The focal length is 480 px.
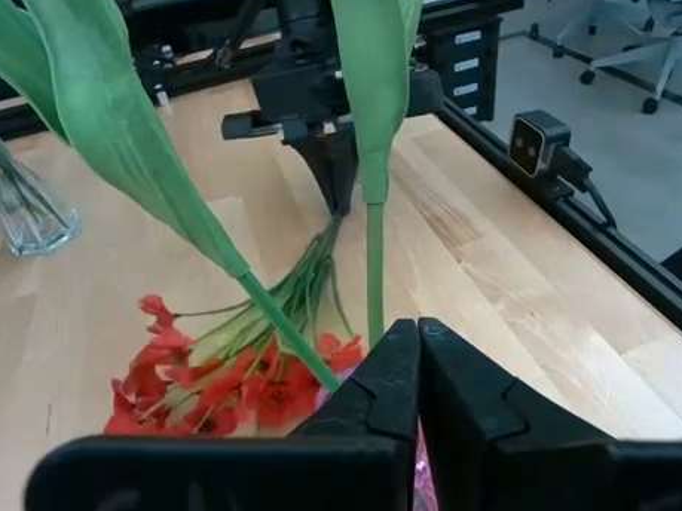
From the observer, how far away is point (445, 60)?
78.2 cm

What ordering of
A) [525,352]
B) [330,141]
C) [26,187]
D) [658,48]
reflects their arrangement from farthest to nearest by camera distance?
1. [658,48]
2. [26,187]
3. [330,141]
4. [525,352]

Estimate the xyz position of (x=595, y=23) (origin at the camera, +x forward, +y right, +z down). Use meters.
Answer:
(2.651, 1.437, -1.314)

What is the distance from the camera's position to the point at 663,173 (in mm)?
1696

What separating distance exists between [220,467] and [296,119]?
1.096 feet

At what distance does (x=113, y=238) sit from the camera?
46.0cm

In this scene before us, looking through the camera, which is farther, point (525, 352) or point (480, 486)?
point (525, 352)

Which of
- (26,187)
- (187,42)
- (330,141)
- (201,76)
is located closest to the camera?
(330,141)

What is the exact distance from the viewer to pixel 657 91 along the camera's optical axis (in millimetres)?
2023

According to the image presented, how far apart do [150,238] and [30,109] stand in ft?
1.356

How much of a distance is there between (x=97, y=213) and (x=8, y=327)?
150 millimetres

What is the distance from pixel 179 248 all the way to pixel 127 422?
17.6cm

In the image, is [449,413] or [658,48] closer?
[449,413]

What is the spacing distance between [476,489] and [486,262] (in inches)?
12.43

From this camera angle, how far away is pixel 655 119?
1968 mm

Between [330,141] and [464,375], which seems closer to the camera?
[464,375]

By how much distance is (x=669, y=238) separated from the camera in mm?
1444

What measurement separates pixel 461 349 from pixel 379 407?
1.08 inches

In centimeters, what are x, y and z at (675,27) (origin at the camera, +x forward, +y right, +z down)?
(202.2, 145.4, -99.2)

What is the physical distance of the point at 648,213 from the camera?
1.547 m

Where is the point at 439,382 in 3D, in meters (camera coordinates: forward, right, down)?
(0.080, 0.017, 0.021)

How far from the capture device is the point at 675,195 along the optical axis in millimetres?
1595

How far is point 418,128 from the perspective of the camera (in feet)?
1.764
